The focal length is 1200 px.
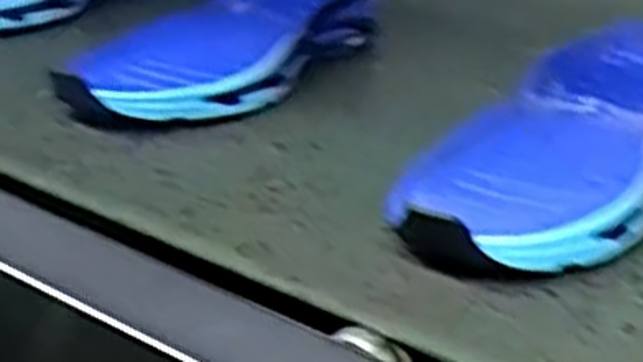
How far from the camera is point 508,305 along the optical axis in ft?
1.385

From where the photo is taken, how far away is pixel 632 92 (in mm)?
571

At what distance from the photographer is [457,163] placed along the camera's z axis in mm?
484

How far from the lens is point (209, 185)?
20.15 inches

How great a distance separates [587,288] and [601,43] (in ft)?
0.629

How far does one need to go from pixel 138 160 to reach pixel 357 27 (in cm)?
18.9

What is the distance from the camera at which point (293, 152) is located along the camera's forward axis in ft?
1.783

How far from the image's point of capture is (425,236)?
0.433 m

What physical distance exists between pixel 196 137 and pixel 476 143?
0.452ft

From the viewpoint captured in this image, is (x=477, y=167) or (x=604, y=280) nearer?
(x=604, y=280)

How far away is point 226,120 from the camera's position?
0.573 m

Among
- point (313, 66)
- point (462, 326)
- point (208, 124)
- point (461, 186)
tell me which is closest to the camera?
point (462, 326)

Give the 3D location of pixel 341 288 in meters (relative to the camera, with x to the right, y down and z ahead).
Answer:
(0.007, 0.039, 0.432)

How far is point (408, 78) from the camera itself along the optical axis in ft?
2.111

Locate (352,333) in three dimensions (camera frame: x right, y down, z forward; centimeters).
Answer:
(1.1, 5.2, 41.0)

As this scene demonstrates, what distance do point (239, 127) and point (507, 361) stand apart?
221 mm

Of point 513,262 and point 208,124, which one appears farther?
point 208,124

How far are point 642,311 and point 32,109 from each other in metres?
0.312

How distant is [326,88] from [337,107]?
26 mm

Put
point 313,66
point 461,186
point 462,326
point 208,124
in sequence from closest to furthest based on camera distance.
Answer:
point 462,326
point 461,186
point 208,124
point 313,66

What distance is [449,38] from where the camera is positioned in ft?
2.259

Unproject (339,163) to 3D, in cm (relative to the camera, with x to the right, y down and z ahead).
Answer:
(0.8, -0.8, 53.8)
